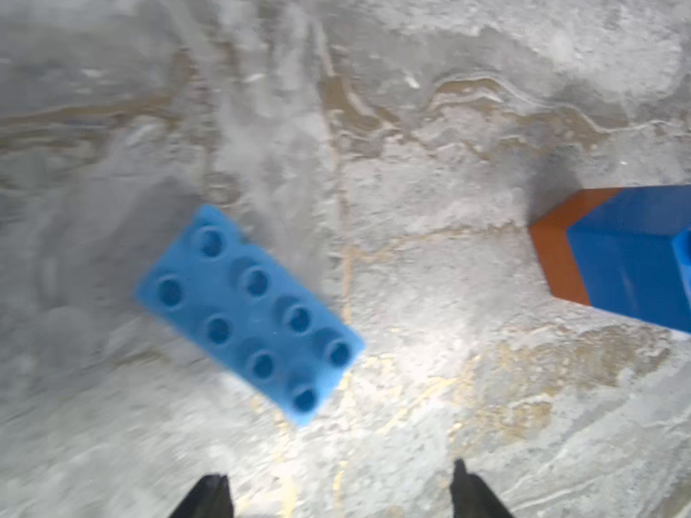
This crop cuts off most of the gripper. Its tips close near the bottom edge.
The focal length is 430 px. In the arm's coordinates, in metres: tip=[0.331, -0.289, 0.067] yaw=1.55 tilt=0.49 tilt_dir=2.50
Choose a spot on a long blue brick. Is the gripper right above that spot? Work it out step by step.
Long blue brick: at (223, 292)
Going straight down, the gripper lands at: (311, 431)
Gap right in the image ≈ -0.024 m
Gap up in the image ≈ 0.041 m
Image right, in the arm's axes = (cos(yaw), sin(yaw)) = (cos(1.55), sin(1.55)) = (0.021, 1.000)
Image up, in the arm's axes = (-sin(yaw), cos(yaw)) = (-1.000, 0.021)
Move = gap right × image right + gap up × image up = -0.024 × (0.021, 1.000) + 0.041 × (-1.000, 0.021) = (-0.042, -0.023) m
New position = tip + move = (0.331, -0.289) + (-0.042, -0.023) = (0.289, -0.312) m
Distance to move = √((-0.042)² + (-0.023)²) = 0.048 m
Lined up (within 0.02 m)? 0.048 ≥ 0.02, so no
